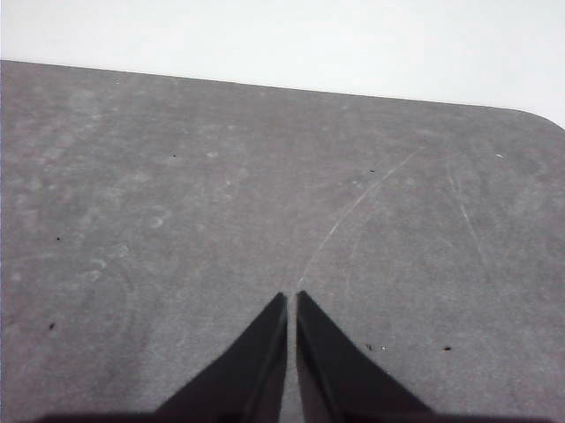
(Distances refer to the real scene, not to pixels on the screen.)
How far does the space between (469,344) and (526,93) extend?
57.3cm

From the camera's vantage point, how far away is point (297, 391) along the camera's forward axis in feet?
0.730

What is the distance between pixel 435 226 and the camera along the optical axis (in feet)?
1.244

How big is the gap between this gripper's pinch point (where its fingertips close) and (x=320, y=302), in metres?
0.166

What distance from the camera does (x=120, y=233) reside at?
1.048ft

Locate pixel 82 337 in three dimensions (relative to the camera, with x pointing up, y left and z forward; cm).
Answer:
(-7.6, 12.3, 23.8)

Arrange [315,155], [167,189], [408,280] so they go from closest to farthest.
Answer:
[408,280], [167,189], [315,155]

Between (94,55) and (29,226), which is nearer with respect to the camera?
(29,226)

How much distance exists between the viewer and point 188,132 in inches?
19.19

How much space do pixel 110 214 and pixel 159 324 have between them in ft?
0.423

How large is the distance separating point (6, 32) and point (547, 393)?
794mm

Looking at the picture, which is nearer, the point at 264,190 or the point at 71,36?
the point at 264,190

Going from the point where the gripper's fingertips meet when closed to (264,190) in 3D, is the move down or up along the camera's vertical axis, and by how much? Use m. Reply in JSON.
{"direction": "up", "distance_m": 0.049}

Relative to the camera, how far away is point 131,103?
54.1 centimetres

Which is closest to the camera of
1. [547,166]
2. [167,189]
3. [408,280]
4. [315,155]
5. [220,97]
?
[408,280]

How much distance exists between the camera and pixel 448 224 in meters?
0.384

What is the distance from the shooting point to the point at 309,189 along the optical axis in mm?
408

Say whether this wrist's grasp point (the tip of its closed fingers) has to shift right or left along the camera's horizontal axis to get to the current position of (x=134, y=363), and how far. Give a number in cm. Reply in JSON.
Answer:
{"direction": "left", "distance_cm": 8.9}

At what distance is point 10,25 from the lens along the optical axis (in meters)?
0.600

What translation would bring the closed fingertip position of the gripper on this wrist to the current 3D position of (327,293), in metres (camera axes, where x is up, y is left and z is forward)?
(-0.031, -0.027, 0.169)

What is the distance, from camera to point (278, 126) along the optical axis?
21.05 inches

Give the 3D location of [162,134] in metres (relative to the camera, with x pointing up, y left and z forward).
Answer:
(0.091, 0.151, 0.475)

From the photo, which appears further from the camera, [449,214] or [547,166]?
[547,166]

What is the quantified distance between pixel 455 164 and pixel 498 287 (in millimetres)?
218

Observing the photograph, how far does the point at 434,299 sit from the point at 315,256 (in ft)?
0.314

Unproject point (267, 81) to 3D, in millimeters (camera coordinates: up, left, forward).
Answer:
(215, 36, 662)

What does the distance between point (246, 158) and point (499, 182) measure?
0.295 metres
